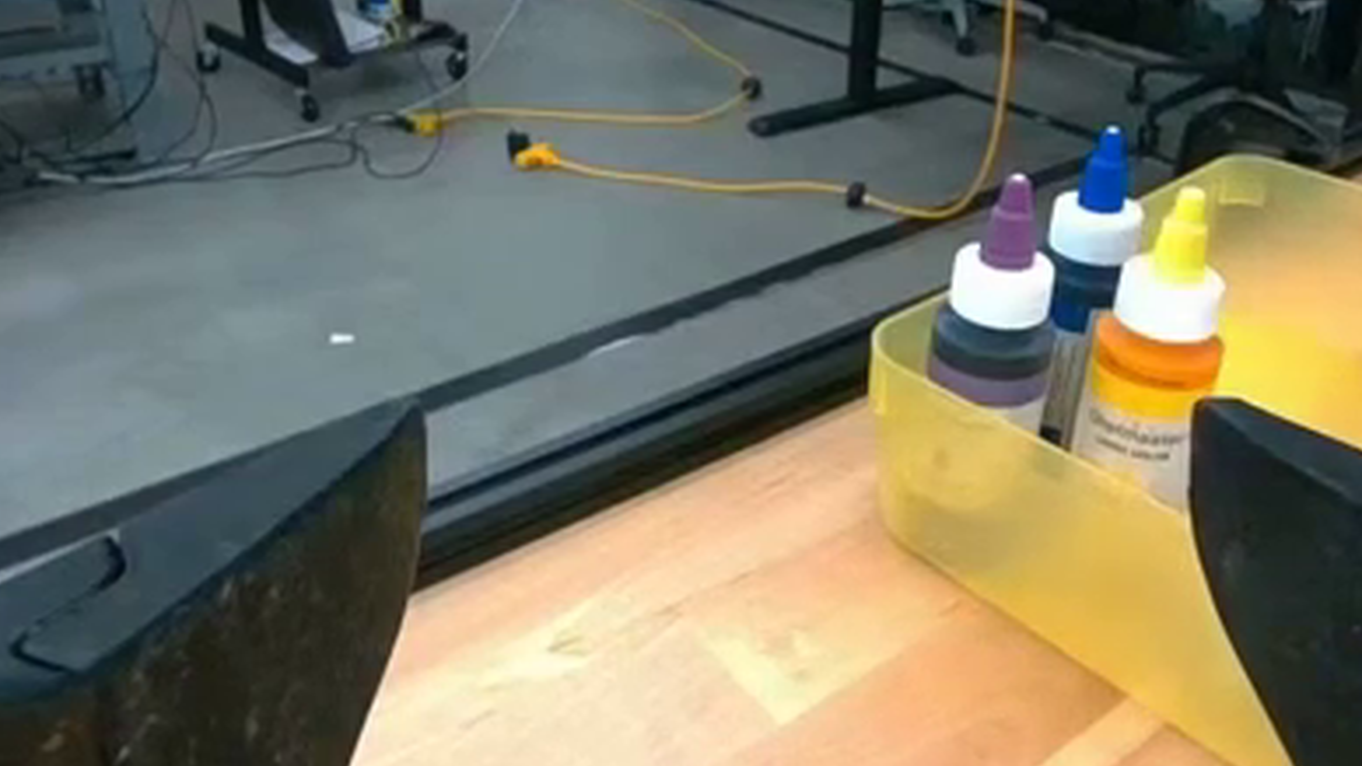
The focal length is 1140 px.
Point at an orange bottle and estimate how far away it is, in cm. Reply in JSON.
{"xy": [1157, 365], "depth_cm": 30.1}
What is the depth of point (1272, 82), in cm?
313.4
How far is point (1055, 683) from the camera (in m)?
0.306
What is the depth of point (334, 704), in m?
0.087
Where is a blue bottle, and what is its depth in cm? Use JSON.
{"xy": [1094, 243], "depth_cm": 34.3}
